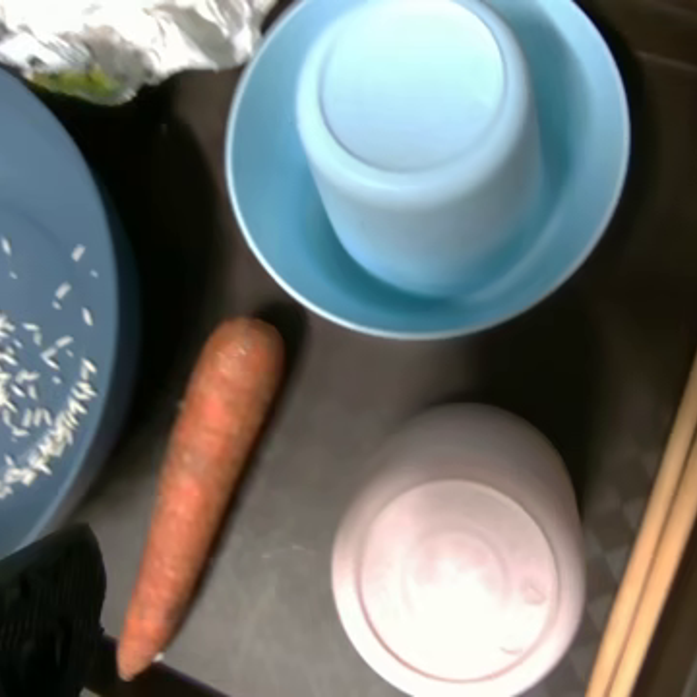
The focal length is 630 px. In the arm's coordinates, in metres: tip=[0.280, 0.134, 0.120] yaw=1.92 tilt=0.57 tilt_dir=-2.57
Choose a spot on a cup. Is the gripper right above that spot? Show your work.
Cup: at (413, 90)
Where the gripper would land: (421, 529)
Offset right in the picture ≈ -0.002 m
Offset up in the picture ≈ 0.101 m
Picture right, in the arm's axes = (cos(yaw), sin(yaw)) = (cos(1.92), sin(1.92)) = (-0.342, 0.940)
Picture up, in the arm's axes = (-sin(yaw), cos(yaw)) = (-0.940, -0.342)
Move = offset right × picture right + offset up × picture up = -0.002 × (-0.342, 0.940) + 0.101 × (-0.940, -0.342) = (-0.094, -0.036) m
New position = tip + move = (0.280, 0.134) + (-0.094, -0.036) = (0.186, 0.098) m
Length of the move = √((-0.094)² + (-0.036)²) = 0.101 m
Lined up (within 0.02 m)? 0.101 ≥ 0.02, so no
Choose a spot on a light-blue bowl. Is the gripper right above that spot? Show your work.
Light-blue bowl: at (577, 80)
Where the gripper would land: (421, 529)
Offset right in the picture ≈ 0.043 m
Offset up in the picture ≈ 0.126 m
Picture right, in the arm's axes = (cos(yaw), sin(yaw)) = (cos(1.92), sin(1.92)) = (-0.342, 0.940)
Picture up, in the arm's axes = (-sin(yaw), cos(yaw)) = (-0.940, -0.342)
Move = offset right × picture right + offset up × picture up = 0.043 × (-0.342, 0.940) + 0.126 × (-0.940, -0.342) = (-0.133, -0.003) m
New position = tip + move = (0.280, 0.134) + (-0.133, -0.003) = (0.147, 0.131) m
Length of the move = √((-0.133)² + (-0.003)²) = 0.133 m
Lined up (within 0.02 m)? 0.133 ≥ 0.02, so no
